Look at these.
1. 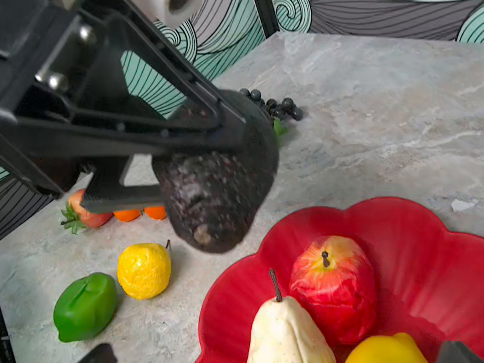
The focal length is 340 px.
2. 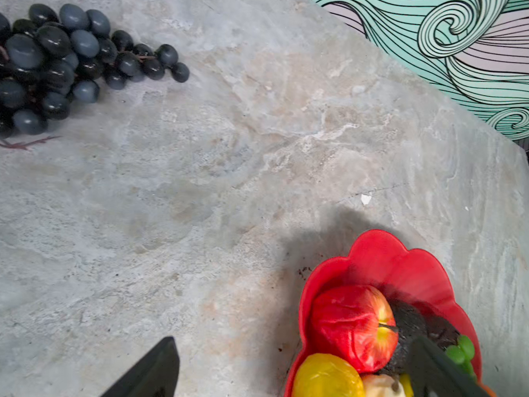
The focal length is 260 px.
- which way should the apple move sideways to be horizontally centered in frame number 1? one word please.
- left
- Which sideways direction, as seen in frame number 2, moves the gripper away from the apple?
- left
